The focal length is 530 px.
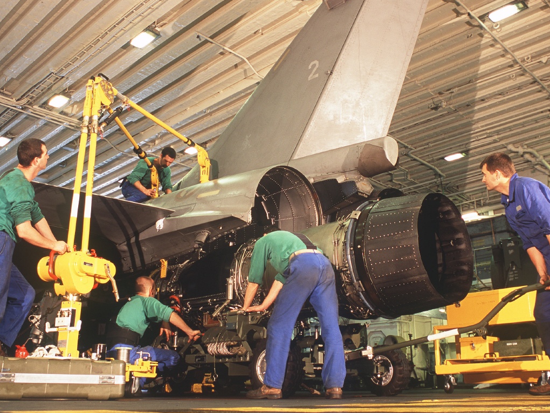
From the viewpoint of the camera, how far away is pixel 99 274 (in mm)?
4216

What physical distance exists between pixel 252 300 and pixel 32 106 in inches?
293

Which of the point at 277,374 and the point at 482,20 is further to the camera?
the point at 482,20

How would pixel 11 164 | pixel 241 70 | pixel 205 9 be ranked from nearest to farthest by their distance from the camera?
pixel 205 9 → pixel 241 70 → pixel 11 164

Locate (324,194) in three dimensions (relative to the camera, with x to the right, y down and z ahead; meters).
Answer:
(0.53, -0.13, 5.72)

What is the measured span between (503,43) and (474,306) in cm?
485

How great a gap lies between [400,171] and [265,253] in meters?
9.31

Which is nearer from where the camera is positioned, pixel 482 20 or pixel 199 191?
pixel 199 191

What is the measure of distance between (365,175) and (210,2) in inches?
166

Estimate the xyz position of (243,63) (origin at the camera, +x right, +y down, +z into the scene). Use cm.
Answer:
(-56, -254, 947)

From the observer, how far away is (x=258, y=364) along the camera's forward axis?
16.1ft

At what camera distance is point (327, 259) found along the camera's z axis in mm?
4609

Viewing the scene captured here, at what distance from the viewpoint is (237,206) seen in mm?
5015

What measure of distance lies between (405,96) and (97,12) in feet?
18.8

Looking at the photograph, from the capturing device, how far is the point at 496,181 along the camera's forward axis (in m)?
4.71

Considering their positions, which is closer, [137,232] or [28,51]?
[137,232]

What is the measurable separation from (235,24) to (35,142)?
467 centimetres

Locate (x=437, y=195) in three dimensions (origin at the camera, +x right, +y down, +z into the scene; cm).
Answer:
(150, -10, 491)

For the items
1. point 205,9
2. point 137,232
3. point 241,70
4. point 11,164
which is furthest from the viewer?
point 11,164

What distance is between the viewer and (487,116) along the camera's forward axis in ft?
35.5

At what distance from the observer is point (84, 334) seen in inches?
276

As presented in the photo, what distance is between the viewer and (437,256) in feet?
17.0

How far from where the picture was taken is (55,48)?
8693mm
